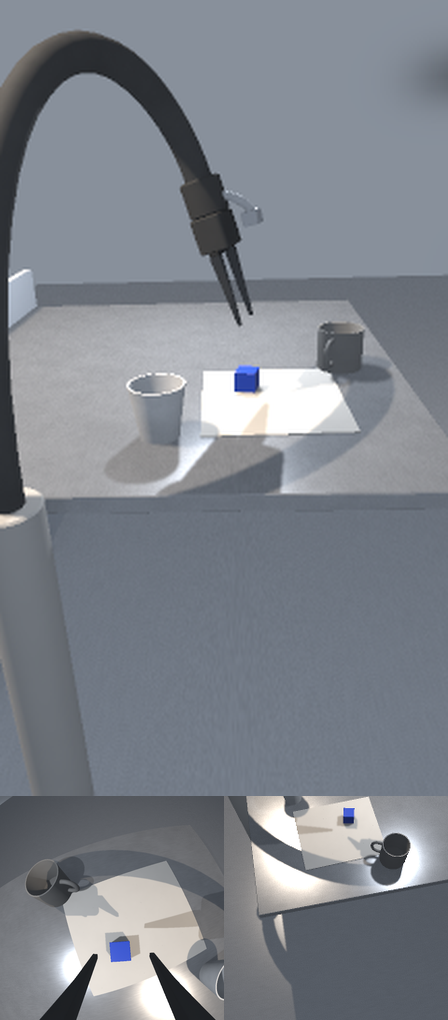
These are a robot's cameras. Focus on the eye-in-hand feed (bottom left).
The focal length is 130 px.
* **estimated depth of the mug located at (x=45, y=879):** 0.329 m
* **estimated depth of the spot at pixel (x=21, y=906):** 0.341 m
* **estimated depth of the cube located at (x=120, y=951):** 0.245 m
